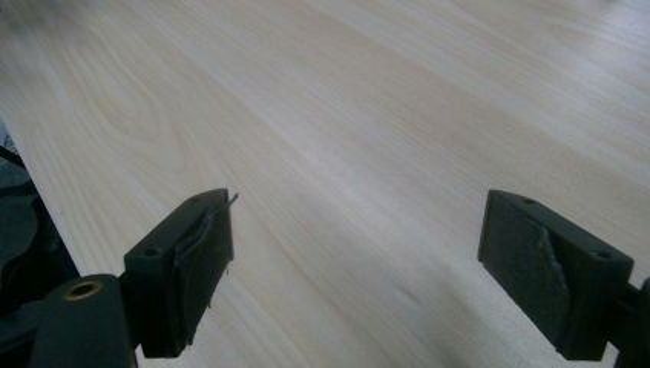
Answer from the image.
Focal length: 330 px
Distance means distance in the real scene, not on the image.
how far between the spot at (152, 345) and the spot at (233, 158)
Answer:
roughly 11.0 cm
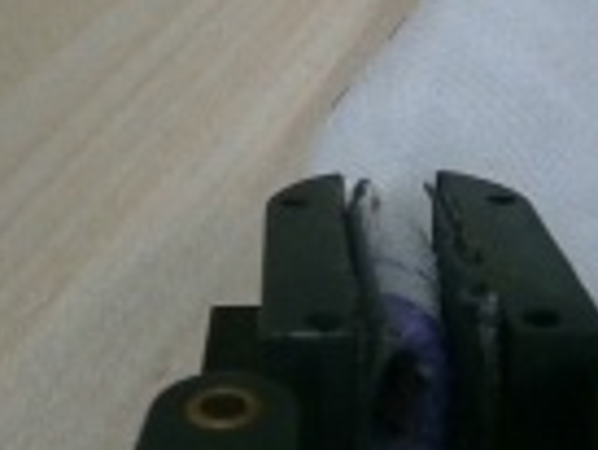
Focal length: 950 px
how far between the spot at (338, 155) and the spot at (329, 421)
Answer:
roughly 3.6 cm
